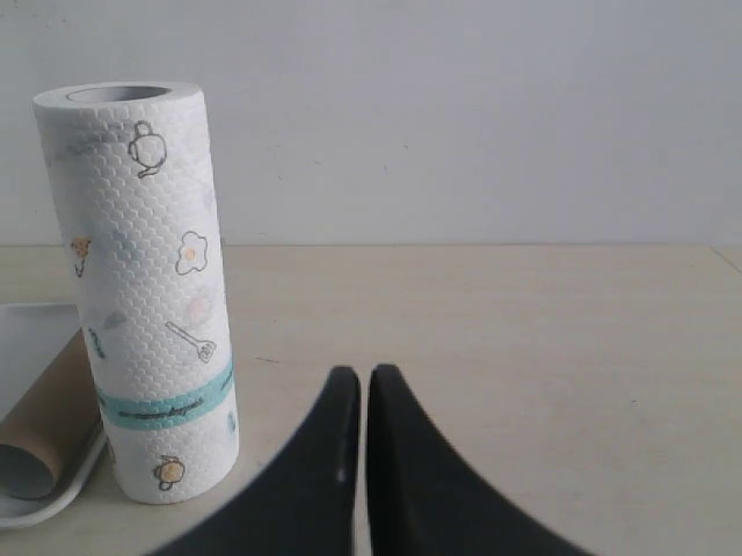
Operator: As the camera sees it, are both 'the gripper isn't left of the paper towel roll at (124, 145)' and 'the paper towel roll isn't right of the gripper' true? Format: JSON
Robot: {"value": "yes"}
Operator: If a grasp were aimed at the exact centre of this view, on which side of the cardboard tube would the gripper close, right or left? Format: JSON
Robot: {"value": "right"}
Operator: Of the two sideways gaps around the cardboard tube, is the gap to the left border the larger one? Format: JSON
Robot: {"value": "no"}
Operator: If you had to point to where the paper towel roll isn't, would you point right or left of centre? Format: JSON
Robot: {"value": "right"}
